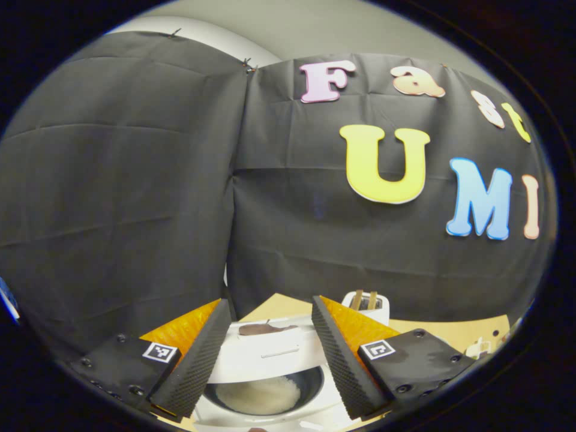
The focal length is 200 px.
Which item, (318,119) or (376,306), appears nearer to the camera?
(376,306)

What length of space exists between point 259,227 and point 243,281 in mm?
356

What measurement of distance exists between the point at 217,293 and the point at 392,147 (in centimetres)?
112.0

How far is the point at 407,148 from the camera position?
591mm

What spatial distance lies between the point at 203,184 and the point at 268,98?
65.6 cm

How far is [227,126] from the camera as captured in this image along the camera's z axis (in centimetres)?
85.8

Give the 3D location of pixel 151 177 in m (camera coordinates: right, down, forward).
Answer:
(-0.509, -0.168, 0.575)

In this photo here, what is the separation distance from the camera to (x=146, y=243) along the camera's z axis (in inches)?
22.56

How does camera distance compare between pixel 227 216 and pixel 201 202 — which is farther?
pixel 227 216

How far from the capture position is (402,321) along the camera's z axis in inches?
21.69

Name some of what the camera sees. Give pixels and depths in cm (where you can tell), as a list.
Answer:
- white rice cooker (266,360)
- white chopstick holder (365,305): 42.4 cm

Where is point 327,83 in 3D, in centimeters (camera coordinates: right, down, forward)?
(22.3, -74.2, 72.2)

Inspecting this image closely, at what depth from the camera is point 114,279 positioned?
1.471 ft

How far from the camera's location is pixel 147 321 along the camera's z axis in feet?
1.77

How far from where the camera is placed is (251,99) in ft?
3.01

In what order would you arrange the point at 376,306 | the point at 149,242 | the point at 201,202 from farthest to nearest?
the point at 201,202, the point at 149,242, the point at 376,306

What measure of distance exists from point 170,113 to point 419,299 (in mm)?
1356

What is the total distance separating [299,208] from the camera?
79.5cm
